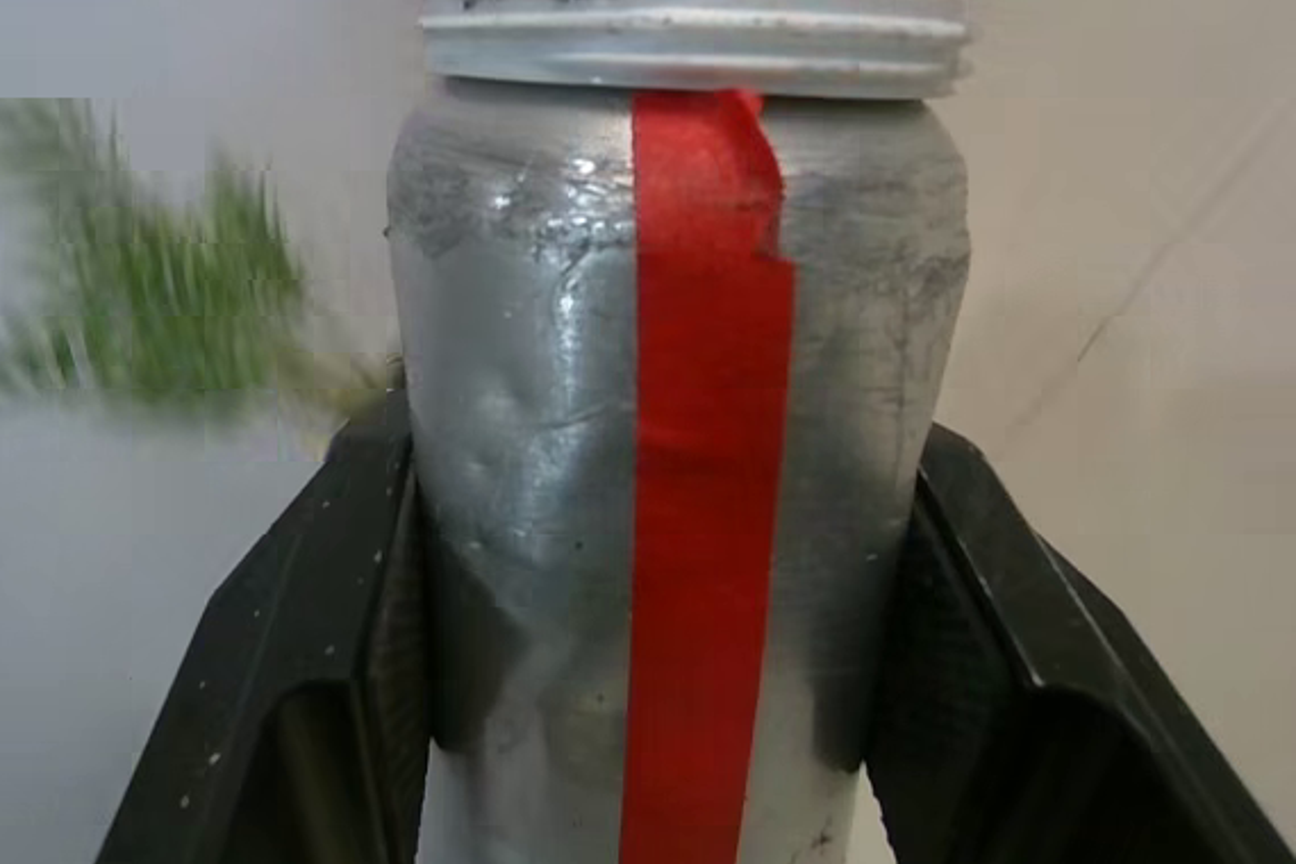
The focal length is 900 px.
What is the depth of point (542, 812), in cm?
7.2
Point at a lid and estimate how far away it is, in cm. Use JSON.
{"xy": [676, 21], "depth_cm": 5.7}
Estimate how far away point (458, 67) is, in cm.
6.5
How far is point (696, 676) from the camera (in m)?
0.07
